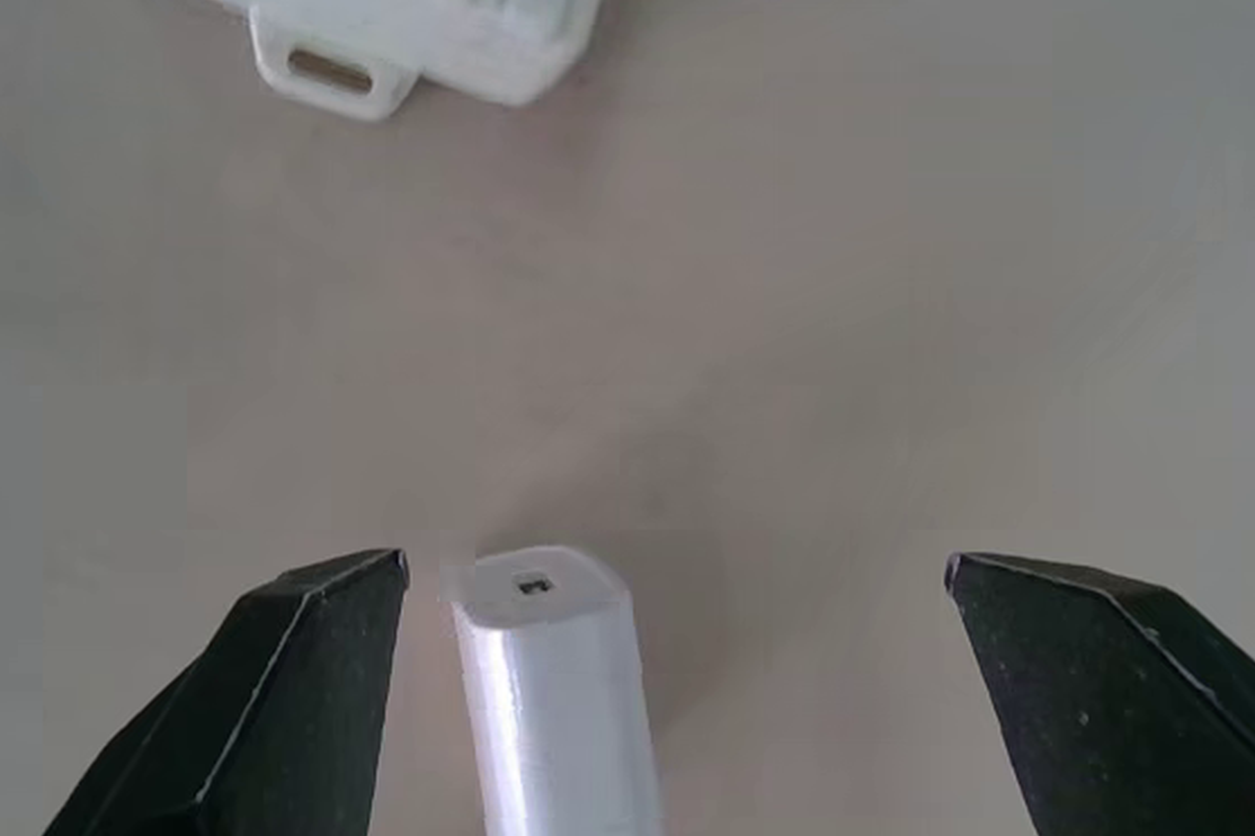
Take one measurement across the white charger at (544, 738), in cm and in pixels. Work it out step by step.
True size ≈ 2.5 cm
Opposite edges: (477, 750), (648, 722)
Apparent size = sqrt((648 - 477)^2 + (750 - 722)^2) = 173 px
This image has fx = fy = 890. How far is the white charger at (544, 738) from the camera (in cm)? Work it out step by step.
Distance from the camera = focal length * true size / apparent size = 890 * 2.5 / 173 = 12.9 cm
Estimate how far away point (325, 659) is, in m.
0.078
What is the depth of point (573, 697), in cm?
12.1
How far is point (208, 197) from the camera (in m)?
0.119
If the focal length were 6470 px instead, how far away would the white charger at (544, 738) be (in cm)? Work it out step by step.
Distance from the camera = focal length * true size / apparent size = 6470 * 2.5 / 173 = 93.5 cm
